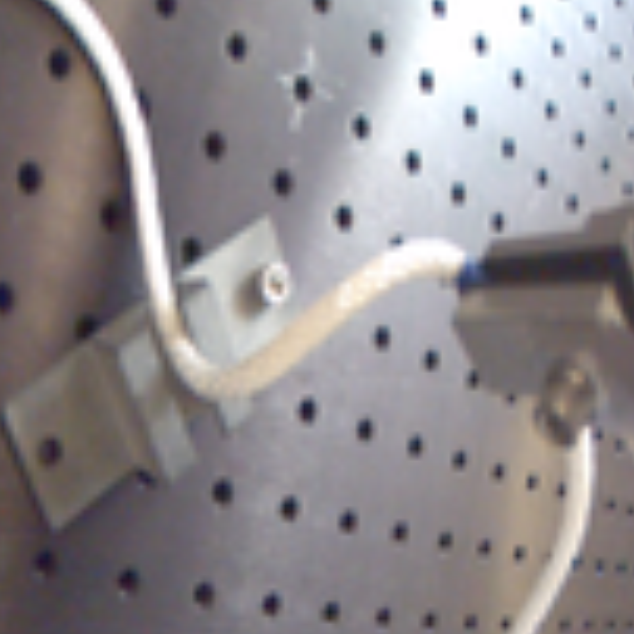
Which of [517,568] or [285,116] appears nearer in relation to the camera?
[285,116]

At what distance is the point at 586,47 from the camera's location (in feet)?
0.984

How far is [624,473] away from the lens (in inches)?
13.06

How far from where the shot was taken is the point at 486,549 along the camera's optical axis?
0.903 feet

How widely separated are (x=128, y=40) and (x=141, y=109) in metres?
0.017

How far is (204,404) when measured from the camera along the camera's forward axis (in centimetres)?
18.2

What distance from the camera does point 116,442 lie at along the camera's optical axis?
0.174 m

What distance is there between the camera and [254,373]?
14.3 cm

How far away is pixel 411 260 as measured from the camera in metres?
0.137

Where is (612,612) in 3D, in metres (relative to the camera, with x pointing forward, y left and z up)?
(0.332, -0.165, -0.126)

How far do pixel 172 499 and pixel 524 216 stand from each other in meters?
0.172

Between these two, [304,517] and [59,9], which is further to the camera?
[304,517]

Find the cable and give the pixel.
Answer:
[317,317]

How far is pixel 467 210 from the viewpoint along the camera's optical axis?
25.3 centimetres

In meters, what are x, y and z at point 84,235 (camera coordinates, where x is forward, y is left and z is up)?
(0.171, 0.063, 0.016)

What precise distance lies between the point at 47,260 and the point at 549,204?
21.4 cm

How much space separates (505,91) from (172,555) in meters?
0.190

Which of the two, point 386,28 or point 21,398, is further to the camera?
point 386,28
